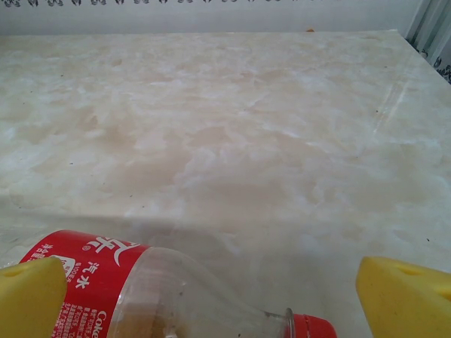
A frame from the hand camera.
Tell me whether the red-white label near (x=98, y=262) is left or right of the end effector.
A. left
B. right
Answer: A. left
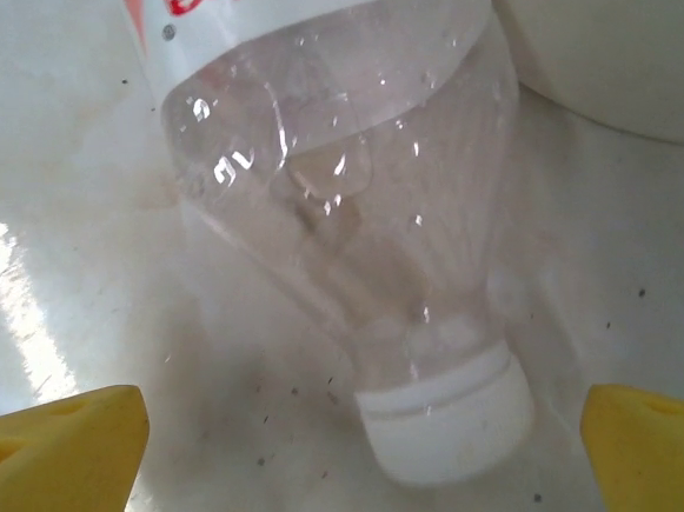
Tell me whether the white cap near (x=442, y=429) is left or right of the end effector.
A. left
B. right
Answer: B. right
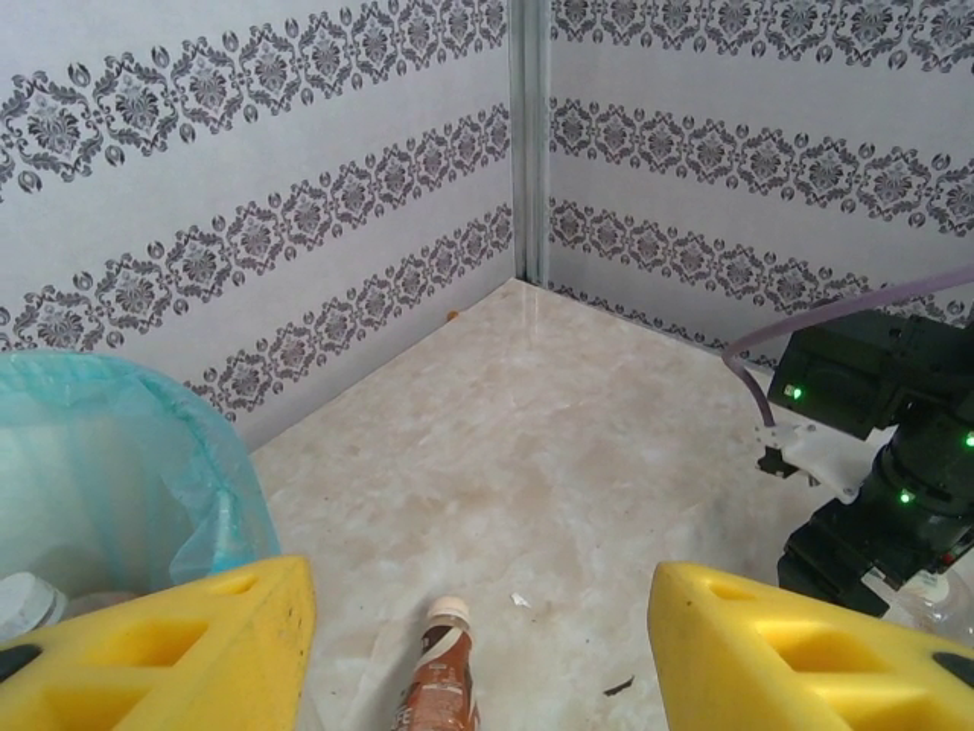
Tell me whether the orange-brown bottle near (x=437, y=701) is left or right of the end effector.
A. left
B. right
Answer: A. left
